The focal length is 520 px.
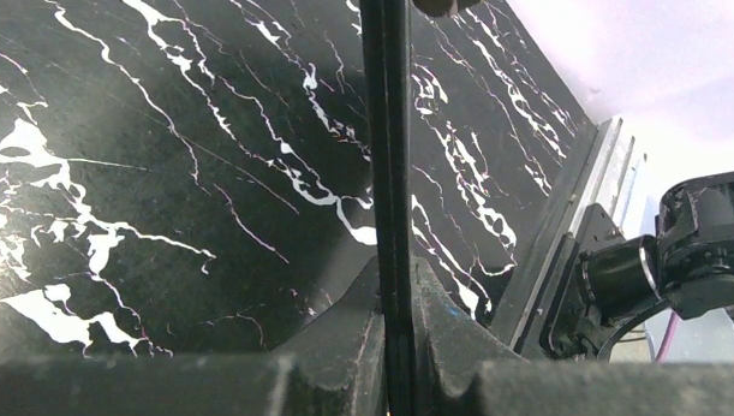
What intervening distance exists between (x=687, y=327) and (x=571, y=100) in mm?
281

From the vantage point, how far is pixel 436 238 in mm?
349

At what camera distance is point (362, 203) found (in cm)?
31.9

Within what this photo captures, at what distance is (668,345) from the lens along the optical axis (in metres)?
0.490

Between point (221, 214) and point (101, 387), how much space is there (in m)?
0.232

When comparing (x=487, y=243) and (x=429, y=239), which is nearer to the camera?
(x=429, y=239)

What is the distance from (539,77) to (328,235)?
0.364 metres

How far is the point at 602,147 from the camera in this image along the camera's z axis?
585 mm

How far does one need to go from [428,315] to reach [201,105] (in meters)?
0.216

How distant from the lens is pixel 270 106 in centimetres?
30.4

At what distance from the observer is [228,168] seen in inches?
10.68

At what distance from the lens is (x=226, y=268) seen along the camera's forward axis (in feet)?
0.821

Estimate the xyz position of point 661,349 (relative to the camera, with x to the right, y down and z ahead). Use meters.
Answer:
(0.287, 0.137, 0.482)

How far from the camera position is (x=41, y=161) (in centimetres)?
21.9

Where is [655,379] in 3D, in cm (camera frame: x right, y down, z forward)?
(1.8, 1.1, 3.1)

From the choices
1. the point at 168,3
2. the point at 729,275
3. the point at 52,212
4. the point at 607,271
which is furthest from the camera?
the point at 607,271

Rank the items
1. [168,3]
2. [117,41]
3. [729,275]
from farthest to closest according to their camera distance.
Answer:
[729,275], [168,3], [117,41]

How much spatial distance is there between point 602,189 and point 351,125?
1.088 feet

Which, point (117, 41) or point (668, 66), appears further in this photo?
point (668, 66)

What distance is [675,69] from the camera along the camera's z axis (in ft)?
1.875

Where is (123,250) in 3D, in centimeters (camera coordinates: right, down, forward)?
(-10.2, 1.8, 22.5)

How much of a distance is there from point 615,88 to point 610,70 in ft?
0.083

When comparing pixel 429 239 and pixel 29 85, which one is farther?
pixel 429 239
